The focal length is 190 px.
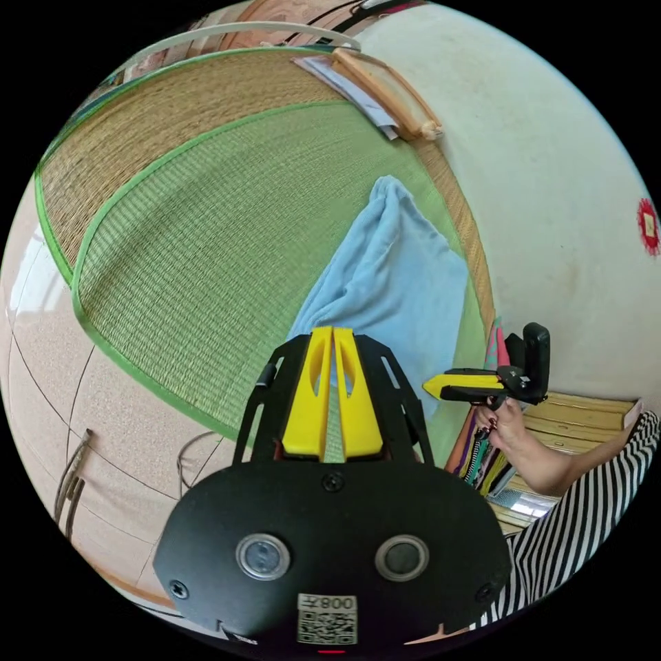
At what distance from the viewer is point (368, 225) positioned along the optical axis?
0.864 ft

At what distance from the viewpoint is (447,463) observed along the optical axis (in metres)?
0.839

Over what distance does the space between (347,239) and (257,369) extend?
8.39 inches

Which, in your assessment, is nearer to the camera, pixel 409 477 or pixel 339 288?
pixel 409 477

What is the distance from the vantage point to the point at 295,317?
0.782 feet

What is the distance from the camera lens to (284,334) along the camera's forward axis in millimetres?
232

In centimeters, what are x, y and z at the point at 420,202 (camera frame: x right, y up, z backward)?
(21.0, 33.1, -38.5)

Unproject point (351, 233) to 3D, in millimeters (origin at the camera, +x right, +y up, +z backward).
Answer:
(23, 149, -258)

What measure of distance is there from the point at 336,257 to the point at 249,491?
0.869ft

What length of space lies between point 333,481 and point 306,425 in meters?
0.025

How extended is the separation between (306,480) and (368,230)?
0.305m

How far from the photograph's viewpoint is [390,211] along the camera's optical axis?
267mm

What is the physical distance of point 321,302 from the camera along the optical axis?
0.241m

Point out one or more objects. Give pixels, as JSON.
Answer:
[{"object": "green woven mat", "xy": [200, 233]}, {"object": "wooden framed clock", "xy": [386, 89]}, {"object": "tan straw mat", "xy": [172, 103]}]

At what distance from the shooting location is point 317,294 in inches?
9.55

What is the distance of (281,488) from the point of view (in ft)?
0.146

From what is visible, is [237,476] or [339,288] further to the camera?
[339,288]
